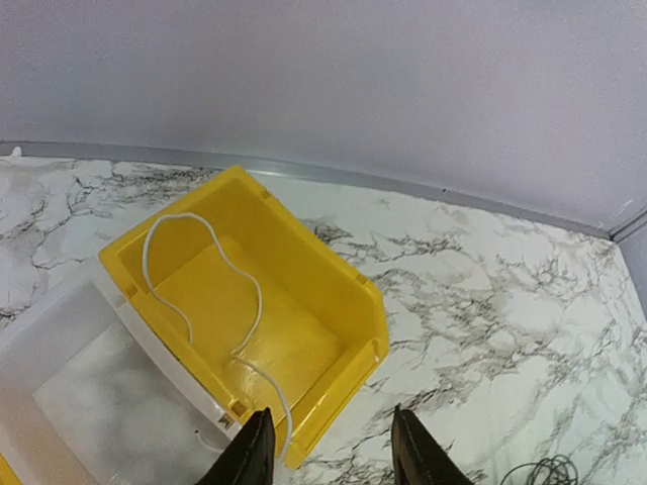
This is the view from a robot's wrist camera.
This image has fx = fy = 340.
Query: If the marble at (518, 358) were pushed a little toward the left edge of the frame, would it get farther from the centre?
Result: No.
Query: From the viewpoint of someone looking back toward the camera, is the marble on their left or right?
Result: Left.
